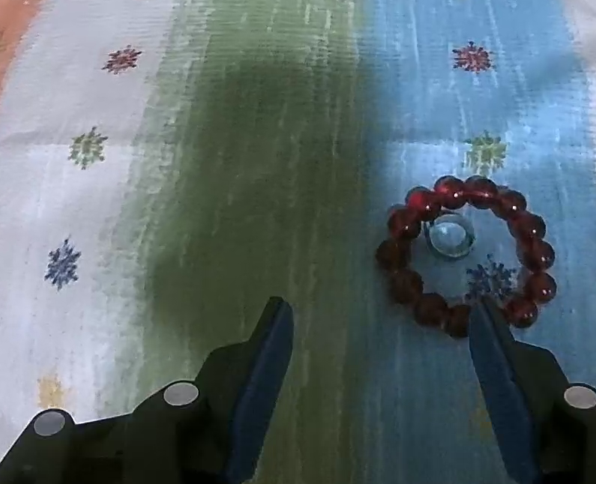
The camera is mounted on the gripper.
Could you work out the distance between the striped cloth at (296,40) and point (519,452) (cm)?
Around 20.7 centimetres
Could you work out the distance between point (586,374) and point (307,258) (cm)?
Around 12.5 centimetres
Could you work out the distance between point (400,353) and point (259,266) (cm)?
Around 6.4 centimetres
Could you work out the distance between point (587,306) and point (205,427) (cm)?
Around 16.0 centimetres
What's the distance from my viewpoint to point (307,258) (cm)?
Around 18.3 centimetres
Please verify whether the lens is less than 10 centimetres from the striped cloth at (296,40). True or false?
False
